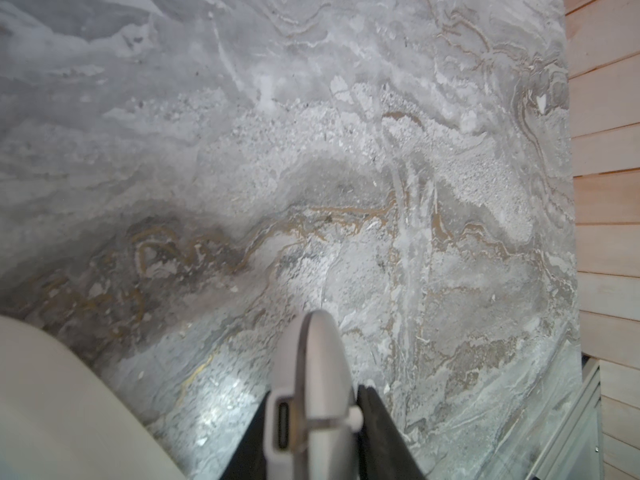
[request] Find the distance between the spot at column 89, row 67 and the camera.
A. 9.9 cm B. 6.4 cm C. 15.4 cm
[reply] A
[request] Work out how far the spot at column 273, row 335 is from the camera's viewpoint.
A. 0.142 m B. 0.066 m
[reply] A
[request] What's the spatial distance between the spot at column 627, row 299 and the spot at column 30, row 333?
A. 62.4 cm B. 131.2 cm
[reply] A
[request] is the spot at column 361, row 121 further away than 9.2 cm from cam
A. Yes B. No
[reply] A
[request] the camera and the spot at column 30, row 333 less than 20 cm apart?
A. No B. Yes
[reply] B
